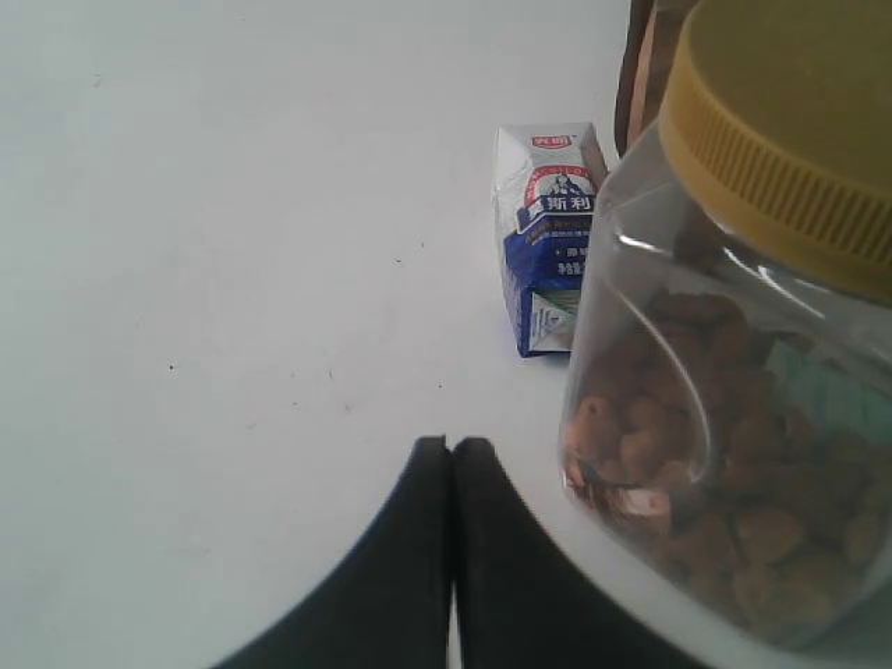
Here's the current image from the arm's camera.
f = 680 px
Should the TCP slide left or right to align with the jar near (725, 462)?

right

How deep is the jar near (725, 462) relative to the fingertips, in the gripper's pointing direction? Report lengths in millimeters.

33

